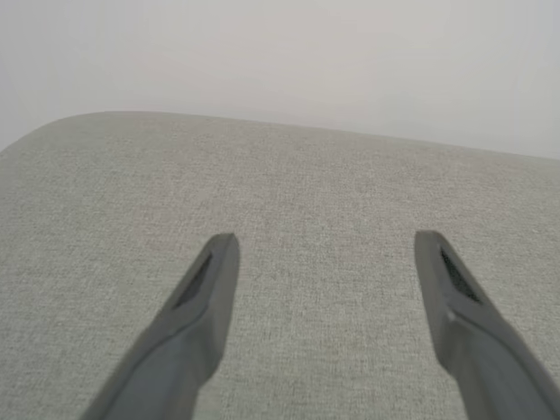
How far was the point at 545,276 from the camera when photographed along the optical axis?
27.0cm

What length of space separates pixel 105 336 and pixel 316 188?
0.18 meters

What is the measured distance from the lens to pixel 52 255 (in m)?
0.29

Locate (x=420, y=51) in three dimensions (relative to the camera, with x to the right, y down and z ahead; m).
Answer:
(0.187, -0.215, 0.556)

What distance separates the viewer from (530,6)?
51.0cm

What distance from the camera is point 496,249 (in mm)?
291

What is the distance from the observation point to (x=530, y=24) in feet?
1.72

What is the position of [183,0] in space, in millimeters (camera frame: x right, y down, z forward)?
(-126, -268, 544)

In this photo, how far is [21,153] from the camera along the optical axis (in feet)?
1.32

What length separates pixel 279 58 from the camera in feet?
1.89

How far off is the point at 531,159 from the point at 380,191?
0.600ft

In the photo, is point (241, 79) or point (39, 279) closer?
point (39, 279)

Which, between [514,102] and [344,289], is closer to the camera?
[344,289]

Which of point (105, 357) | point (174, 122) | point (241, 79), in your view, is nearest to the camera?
point (105, 357)

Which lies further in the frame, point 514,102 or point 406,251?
point 514,102

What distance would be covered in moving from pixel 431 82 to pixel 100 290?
1.628 ft

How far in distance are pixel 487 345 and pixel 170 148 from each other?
0.37m

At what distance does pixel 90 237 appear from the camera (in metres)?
0.30

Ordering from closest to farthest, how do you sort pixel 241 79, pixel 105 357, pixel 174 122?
pixel 105 357 → pixel 174 122 → pixel 241 79

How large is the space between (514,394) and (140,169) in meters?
0.35

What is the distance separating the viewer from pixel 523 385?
0.216 feet

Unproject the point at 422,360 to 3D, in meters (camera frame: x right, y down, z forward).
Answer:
(0.074, 0.079, 0.228)

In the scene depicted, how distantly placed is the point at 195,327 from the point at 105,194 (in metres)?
0.29
